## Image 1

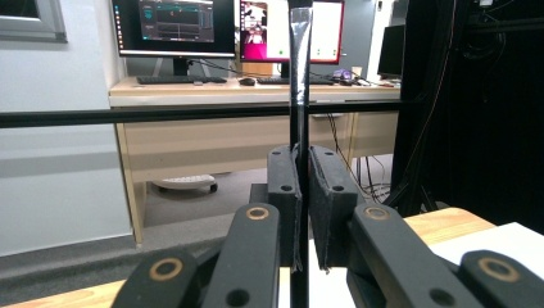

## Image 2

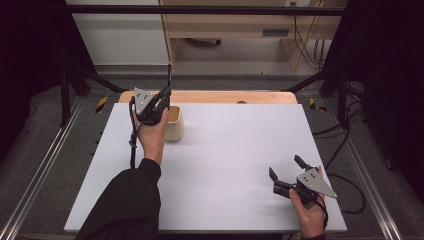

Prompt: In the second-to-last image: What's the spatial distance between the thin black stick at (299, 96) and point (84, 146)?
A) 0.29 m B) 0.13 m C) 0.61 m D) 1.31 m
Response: D)

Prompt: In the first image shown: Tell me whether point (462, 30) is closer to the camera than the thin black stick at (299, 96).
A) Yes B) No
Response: B)

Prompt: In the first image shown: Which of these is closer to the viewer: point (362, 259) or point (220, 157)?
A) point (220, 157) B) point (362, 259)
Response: B)

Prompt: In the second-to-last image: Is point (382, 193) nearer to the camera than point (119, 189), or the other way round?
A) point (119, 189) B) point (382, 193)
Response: A)

